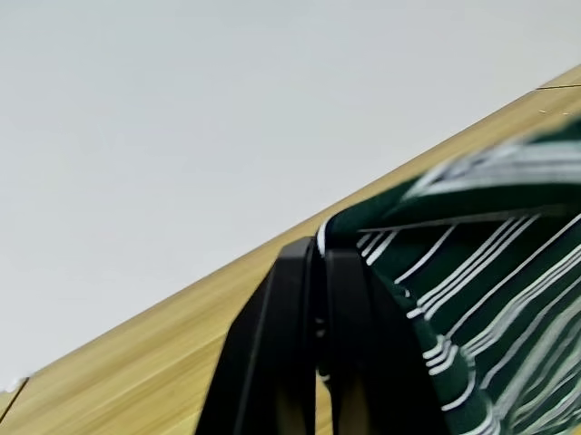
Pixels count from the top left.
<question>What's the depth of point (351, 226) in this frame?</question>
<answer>0.09 metres.</answer>
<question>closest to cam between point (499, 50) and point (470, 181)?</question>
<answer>Point (470, 181).</answer>
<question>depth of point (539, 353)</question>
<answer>0.15 metres.</answer>
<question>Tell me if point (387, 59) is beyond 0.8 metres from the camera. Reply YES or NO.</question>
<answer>NO.</answer>
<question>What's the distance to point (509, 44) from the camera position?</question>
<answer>0.66 metres.</answer>
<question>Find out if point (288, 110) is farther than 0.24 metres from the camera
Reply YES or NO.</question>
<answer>YES.</answer>
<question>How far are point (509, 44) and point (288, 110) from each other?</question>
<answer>0.58 metres.</answer>
